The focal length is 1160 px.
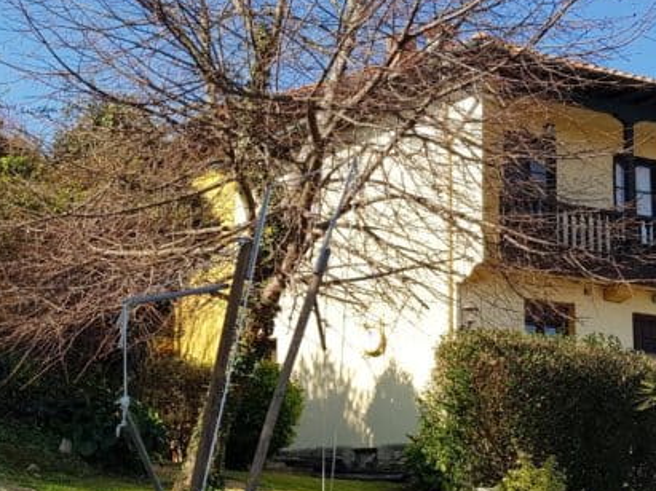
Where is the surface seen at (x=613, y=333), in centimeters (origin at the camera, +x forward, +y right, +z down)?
(2149, 501, 159)

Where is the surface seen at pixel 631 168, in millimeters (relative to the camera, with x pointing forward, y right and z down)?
(23707, 5827, -1487)

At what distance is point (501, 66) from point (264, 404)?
7.67m

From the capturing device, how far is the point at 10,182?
16.3 m

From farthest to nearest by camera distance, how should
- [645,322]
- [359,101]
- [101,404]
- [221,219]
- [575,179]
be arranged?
[645,322] → [575,179] → [101,404] → [221,219] → [359,101]

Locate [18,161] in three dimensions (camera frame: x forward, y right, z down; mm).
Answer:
(17299, -4693, -1281)

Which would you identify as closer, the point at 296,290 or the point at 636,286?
the point at 296,290

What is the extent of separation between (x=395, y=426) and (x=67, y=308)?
28.3 feet

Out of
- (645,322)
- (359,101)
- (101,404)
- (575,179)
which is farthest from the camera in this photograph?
(645,322)

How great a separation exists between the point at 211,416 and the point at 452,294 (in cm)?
997

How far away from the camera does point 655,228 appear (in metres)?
22.6

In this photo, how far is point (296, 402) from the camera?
62.0 ft

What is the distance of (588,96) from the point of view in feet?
66.4

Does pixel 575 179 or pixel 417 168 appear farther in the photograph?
pixel 575 179

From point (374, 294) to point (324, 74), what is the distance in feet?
8.00

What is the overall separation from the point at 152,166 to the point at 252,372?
3.84 meters

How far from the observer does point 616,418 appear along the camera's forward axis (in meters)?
15.2

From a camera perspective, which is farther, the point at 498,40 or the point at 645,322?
the point at 645,322

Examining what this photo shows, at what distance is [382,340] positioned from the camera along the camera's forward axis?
801 inches

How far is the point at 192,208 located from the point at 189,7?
2430 millimetres

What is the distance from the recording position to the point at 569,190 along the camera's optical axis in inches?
665

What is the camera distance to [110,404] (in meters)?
15.8

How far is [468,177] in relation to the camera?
12.8m
